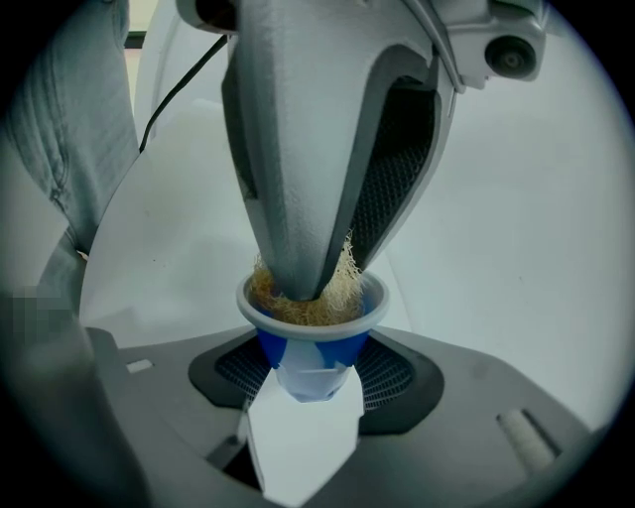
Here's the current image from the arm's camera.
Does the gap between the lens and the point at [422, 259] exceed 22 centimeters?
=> Yes
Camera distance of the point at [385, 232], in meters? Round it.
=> 0.08 meters
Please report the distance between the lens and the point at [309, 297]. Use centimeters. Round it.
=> 7 centimeters
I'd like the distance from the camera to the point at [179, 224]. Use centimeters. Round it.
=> 15 centimeters
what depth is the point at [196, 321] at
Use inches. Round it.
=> 5 inches
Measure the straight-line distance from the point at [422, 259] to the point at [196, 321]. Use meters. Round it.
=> 0.49 meters
